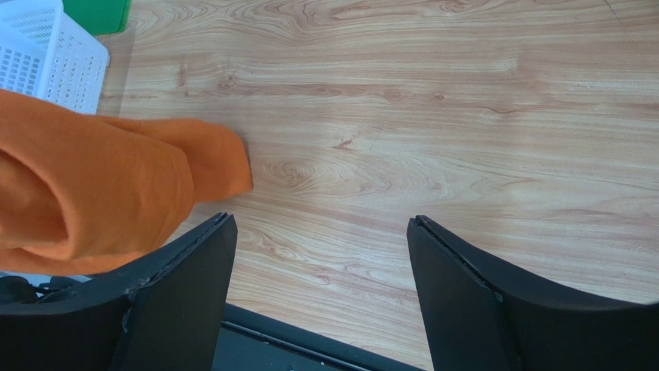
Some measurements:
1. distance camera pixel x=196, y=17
About 21.9in
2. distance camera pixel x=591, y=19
About 13.5in
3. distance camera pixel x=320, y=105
About 17.7in
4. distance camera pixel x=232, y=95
About 20.0in
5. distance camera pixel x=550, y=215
About 13.3in
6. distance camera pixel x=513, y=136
About 14.1in
